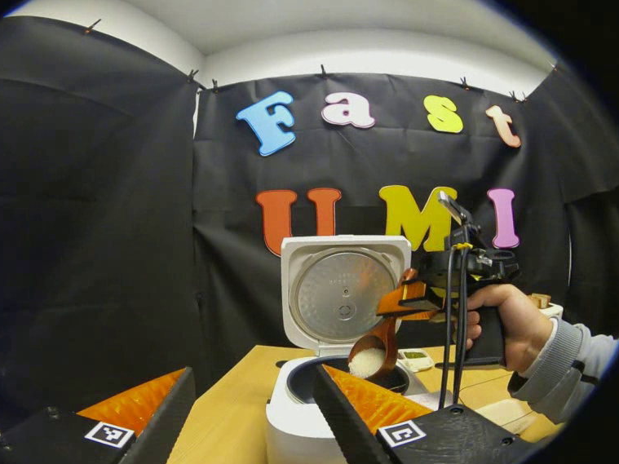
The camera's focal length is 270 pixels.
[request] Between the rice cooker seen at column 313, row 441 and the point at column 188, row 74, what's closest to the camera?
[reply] the rice cooker seen at column 313, row 441
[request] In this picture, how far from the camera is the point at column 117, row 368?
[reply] around 533 millimetres
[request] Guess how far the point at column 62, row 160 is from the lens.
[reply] around 439 millimetres
